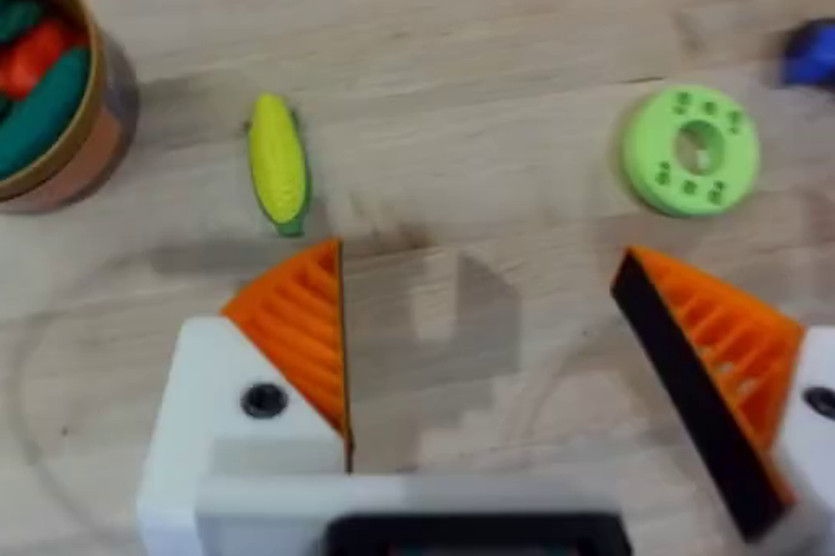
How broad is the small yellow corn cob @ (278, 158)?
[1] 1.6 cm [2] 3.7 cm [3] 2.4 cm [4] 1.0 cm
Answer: [2] 3.7 cm
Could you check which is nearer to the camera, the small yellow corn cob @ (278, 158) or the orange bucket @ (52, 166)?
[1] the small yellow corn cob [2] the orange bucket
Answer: [2] the orange bucket
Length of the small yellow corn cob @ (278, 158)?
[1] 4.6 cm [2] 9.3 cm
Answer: [2] 9.3 cm
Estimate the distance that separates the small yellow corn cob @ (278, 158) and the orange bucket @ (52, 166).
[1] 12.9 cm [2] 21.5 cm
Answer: [1] 12.9 cm
